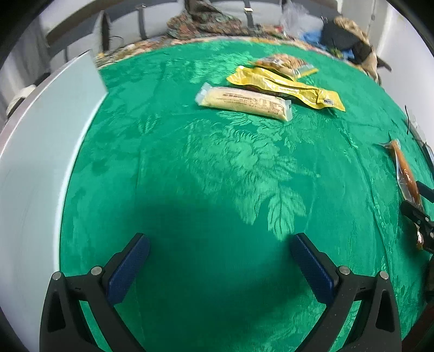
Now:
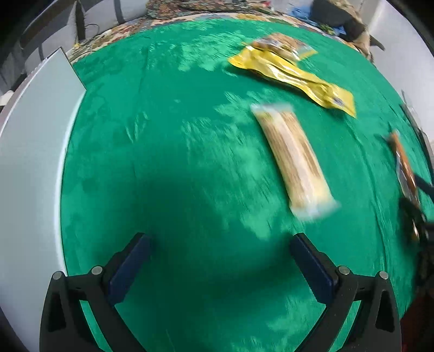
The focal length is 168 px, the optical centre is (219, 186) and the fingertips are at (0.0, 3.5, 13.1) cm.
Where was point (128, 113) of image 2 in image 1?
[142, 112]
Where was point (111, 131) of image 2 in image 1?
[125, 126]
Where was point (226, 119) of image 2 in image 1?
[225, 121]
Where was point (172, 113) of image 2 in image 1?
[179, 114]
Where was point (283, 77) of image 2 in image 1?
[278, 88]
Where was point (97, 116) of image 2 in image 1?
[115, 113]
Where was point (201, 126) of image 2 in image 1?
[203, 126]
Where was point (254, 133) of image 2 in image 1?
[249, 132]
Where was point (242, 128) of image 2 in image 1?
[238, 128]
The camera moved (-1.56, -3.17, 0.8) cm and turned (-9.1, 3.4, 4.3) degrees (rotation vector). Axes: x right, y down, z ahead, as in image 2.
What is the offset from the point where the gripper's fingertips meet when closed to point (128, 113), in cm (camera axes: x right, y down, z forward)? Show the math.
In image 1: (142, 112)
Lens distortion: noticeable, but triangulation still works here
Corrected for the turn = (142, 112) rotated by (9.1, -3.4, -4.3) degrees = (115, 82)
Disparity in y = 82 − 113 = -31 px
Pixels from centre = 82 − 186 = -104 px
Depth = (focal length × move down − pixels from centre × move ahead) / disparity = (168 × (-3.17) − (-104) × 0.8) / (-31) = (-532.56 − (-83.2)) / (-31) = -449.36 / (-31) = 14.5 cm
Right of the camera ≈ -9.4 cm
Down from the camera ≈ -7.7 cm
Offset = (right, down, depth) − fingertips = (-9.4, -7.7, 14.5) − (0.0, 3.5, 13.1) = (-9.4, -11.2, 1.4) cm
Between the fingers? no
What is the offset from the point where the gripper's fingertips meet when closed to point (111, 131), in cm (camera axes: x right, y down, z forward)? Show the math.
In image 1: (125, 126)
Lens distortion: noticeable, but triangulation still works here
Corrected for the turn = (125, 126) rotated by (9.1, -3.4, -4.3) degrees = (98, 99)
Disparity in y = 99 − 131 = -32 px
Pixels from centre = 99 − 186 = -87 px
Depth = (focal length × move down − pixels from centre × move ahead) / disparity = (168 × (-3.17) − (-87) × 0.8) / (-32) = (-532.56 − (-69.6)) / (-32) = -462.96 / (-32) = 14.5 cm
Right of the camera ≈ -11.5 cm
Down from the camera ≈ -5.9 cm
Offset = (right, down, depth) − fingertips = (-11.5, -5.9, 14.5) − (0.0, 3.5, 13.1) = (-11.5, -9.4, 1.4) cm
Between the fingers? no
